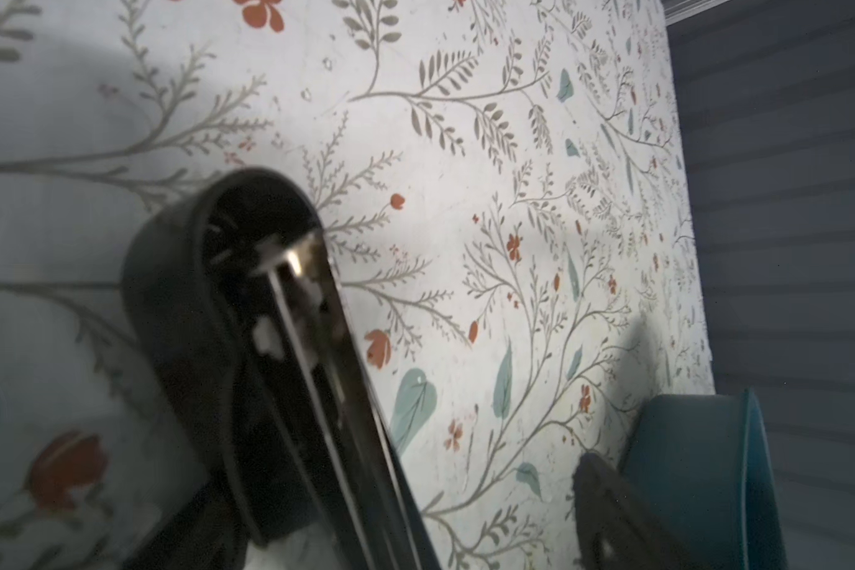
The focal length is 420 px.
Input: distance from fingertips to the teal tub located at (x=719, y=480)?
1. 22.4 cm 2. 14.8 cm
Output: 1
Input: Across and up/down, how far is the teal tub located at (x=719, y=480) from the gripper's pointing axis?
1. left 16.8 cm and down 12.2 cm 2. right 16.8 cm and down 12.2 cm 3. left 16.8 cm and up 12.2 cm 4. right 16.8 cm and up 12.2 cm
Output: 2
